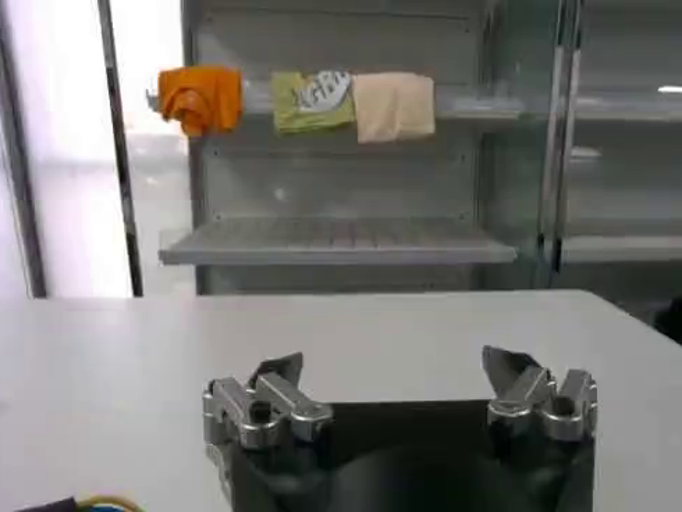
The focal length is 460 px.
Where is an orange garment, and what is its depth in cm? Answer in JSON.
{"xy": [202, 98], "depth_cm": 104.8}
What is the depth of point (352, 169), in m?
1.49
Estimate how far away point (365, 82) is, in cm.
108.7
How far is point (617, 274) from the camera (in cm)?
161.1
